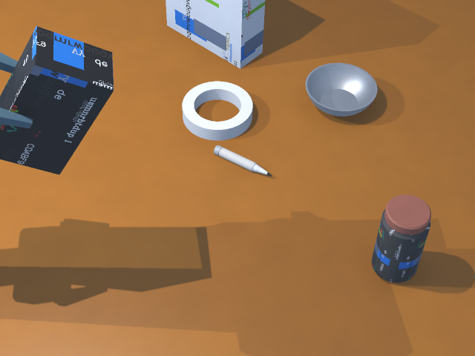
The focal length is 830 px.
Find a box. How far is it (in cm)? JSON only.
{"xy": [54, 99], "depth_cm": 92.2}
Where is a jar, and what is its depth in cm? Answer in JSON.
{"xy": [401, 238], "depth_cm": 105.9}
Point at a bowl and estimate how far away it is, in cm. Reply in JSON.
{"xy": [341, 89], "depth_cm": 139.0}
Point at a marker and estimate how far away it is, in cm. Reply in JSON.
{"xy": [239, 160], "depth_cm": 126.5}
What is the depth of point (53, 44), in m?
0.91
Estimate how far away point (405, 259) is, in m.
1.09
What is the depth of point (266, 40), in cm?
147.8
